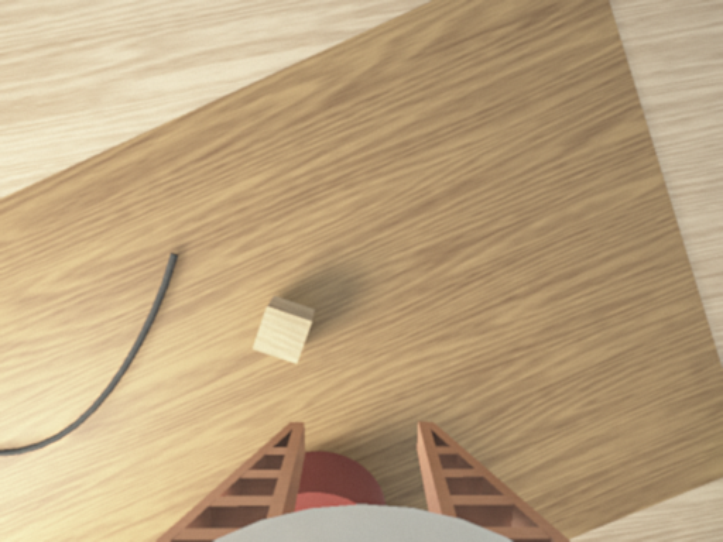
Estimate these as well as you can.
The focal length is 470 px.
Prompt: Gripper-to-point (451, 117) alignment offset, please.
Response: right by 5.9 centimetres, up by 10.7 centimetres

Prompt: Point (122, 428) closer than 18 centimetres to the fingertips? (yes/no)
Response: no

Prompt: how far is the block away from the gripper tips
Response: 17.2 centimetres

Prompt: Please say if point (86, 343) is on the left or right of the tool.
Response: left

